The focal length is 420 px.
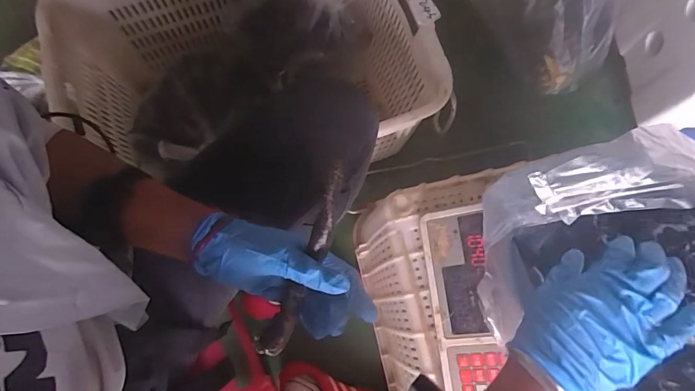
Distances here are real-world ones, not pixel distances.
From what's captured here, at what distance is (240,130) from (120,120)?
46.0cm

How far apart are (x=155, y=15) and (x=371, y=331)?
0.747m

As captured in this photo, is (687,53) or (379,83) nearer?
(687,53)

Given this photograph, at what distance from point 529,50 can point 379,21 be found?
13.65 inches

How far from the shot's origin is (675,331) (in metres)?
0.308

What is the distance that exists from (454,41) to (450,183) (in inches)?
23.12

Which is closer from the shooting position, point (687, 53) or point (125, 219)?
point (125, 219)

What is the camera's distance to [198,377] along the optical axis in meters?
0.543

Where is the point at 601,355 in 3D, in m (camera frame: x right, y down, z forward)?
(0.189, 0.119, 0.310)

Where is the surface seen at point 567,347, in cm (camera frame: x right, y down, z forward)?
(16.5, 11.4, 31.3)

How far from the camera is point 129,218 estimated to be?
0.364m

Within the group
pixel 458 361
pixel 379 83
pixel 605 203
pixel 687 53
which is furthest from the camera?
pixel 379 83

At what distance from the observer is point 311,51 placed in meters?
0.759

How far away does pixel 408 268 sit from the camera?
59.6 centimetres

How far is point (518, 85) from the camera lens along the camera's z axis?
96.4 centimetres

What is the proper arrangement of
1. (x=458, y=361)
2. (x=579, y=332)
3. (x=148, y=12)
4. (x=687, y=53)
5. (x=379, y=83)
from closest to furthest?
(x=579, y=332)
(x=458, y=361)
(x=687, y=53)
(x=148, y=12)
(x=379, y=83)

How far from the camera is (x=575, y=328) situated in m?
0.317

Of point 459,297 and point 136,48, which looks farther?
point 136,48

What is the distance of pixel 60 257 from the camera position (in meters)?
0.278

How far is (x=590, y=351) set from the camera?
1.022ft

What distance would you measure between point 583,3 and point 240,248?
85.1 centimetres

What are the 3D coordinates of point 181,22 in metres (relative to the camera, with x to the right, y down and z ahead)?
(-0.335, -0.347, 0.838)

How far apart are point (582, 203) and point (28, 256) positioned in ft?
1.138
